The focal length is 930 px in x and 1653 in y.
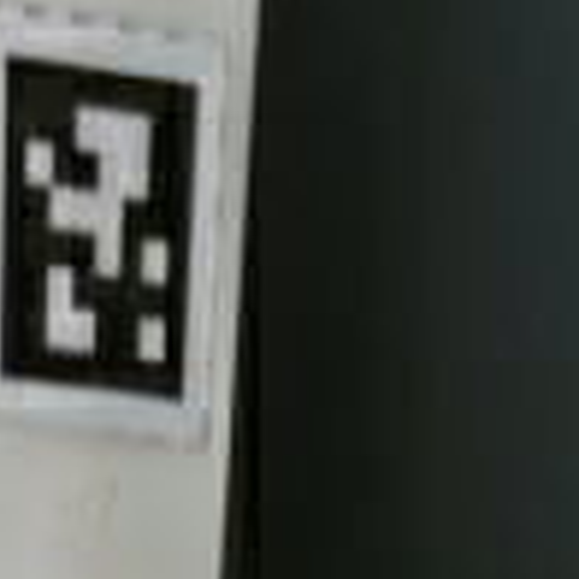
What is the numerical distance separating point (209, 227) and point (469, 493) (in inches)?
2.30

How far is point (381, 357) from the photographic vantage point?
0.137 metres

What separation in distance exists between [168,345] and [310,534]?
0.148ft

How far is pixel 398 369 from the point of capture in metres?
0.137

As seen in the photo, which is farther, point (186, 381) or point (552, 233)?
point (552, 233)

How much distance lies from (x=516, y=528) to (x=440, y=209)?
0.102ft

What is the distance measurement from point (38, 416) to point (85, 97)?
0.021m

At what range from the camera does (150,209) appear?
0.099 metres

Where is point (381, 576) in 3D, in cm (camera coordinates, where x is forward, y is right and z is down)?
(14.3, 1.4, 2.4)

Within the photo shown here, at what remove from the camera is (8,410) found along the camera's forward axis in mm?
101

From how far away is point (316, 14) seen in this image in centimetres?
12.7

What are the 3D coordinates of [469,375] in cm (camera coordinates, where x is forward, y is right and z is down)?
(13.9, 2.6, 0.7)

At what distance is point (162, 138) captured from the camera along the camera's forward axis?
9.8cm

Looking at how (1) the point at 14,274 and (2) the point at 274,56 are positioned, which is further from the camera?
(2) the point at 274,56

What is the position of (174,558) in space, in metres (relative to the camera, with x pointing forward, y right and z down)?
(0.106, -0.013, 0.017)

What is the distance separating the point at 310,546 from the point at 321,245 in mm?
26

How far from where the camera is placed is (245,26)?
97mm

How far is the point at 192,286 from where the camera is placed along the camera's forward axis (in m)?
0.101

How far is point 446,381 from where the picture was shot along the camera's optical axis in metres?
0.138

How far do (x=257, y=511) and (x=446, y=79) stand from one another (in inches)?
1.75
